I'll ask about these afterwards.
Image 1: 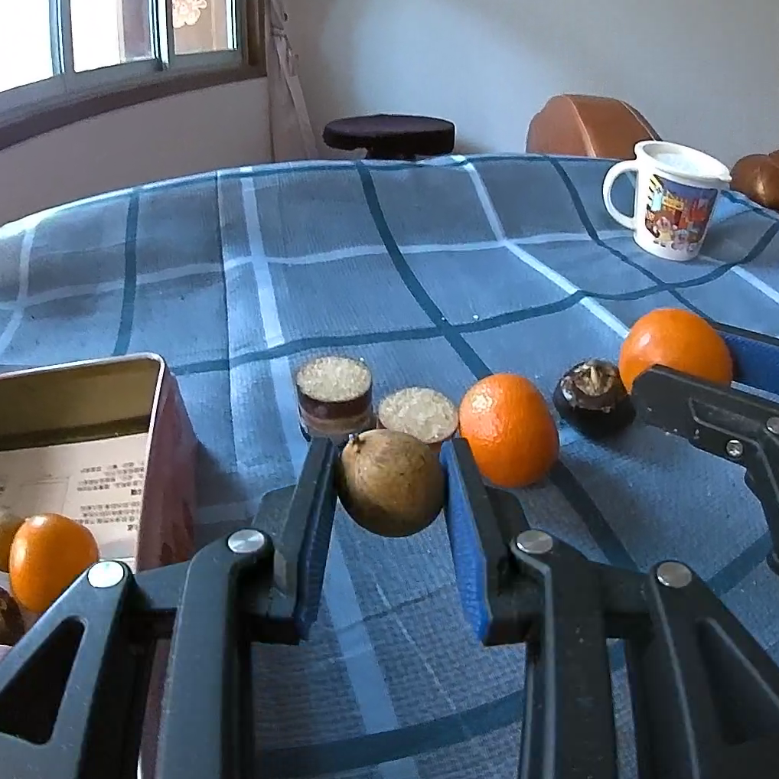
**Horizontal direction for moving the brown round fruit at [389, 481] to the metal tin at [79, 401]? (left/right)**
left

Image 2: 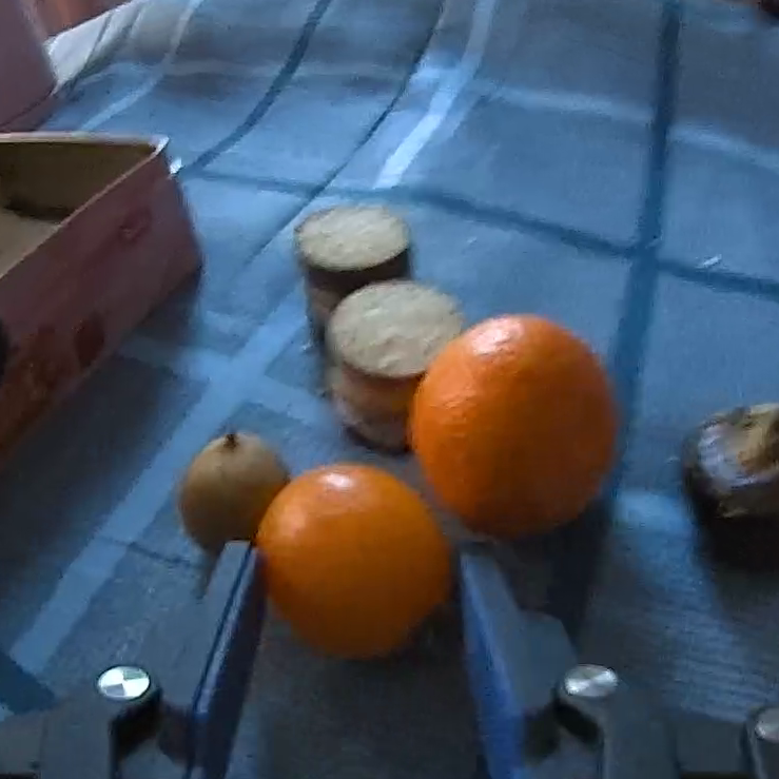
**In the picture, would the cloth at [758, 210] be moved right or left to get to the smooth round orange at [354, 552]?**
left

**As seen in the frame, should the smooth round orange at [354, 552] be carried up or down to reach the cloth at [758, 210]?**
up

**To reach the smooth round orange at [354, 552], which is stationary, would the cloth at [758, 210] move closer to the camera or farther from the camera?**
closer

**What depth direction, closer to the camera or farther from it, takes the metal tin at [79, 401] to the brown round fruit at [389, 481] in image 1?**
closer

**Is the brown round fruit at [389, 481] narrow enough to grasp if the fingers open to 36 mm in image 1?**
Yep.

